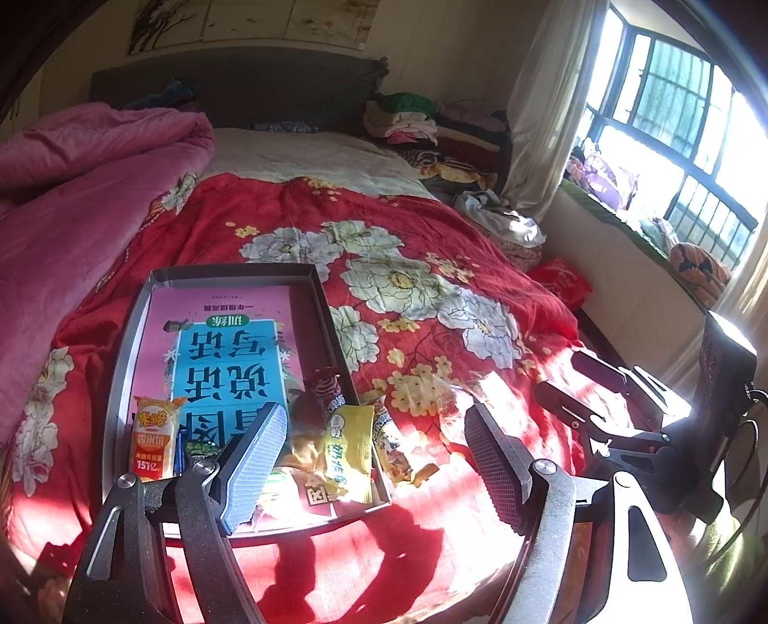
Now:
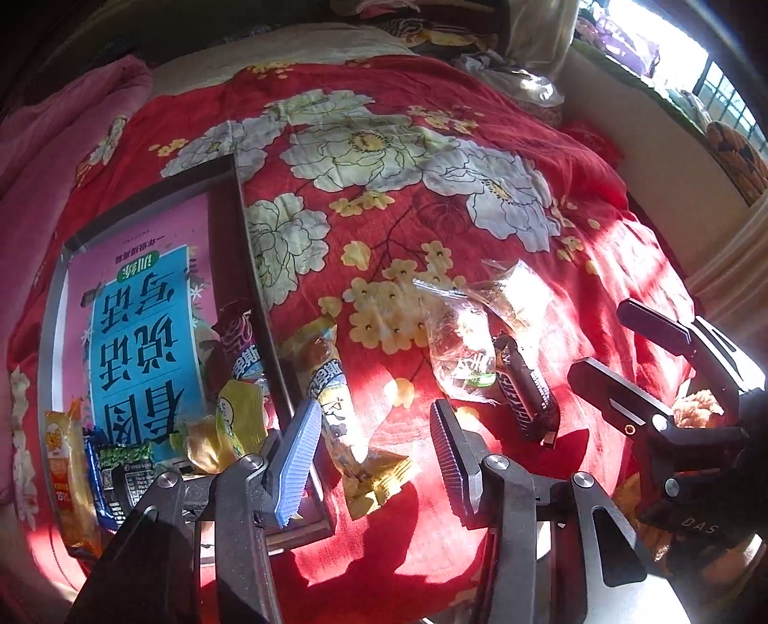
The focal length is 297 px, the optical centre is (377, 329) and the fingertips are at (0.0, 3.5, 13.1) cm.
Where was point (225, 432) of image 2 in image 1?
[331, 436]
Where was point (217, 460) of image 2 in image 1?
[317, 455]
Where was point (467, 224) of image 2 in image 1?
[462, 348]
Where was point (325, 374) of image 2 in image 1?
[382, 418]
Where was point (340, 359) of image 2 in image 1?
[389, 413]
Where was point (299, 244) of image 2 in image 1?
[359, 343]
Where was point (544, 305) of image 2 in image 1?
[505, 400]
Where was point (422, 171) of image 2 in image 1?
[437, 309]
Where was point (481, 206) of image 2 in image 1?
[471, 337]
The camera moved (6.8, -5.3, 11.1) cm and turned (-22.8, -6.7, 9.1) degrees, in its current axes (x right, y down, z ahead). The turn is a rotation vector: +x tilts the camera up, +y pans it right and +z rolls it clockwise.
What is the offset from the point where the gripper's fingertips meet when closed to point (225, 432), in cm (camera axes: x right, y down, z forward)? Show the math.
Match in image 1: (331, 436)
Lens distortion: too large to triangulate
Depth by eye: about 11.9 cm
Right of the camera: about -7.1 cm
Down from the camera: about 4.8 cm
From the fingertips = (right, down, depth) - fingertips = (-7.1, 4.8, 11.9) - (0.0, 3.5, 13.1) = (-7.1, 1.3, -1.2) cm
Between the fingers? no
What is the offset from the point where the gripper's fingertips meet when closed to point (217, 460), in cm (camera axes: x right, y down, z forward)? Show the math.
Match in image 1: (317, 455)
Lens distortion: too large to triangulate
Depth by eye: about 12.0 cm
Right of the camera: about -7.9 cm
Down from the camera: about 6.4 cm
From the fingertips = (right, down, depth) - fingertips = (-7.9, 6.4, 12.0) - (0.0, 3.5, 13.1) = (-7.9, 2.9, -1.1) cm
Between the fingers? no
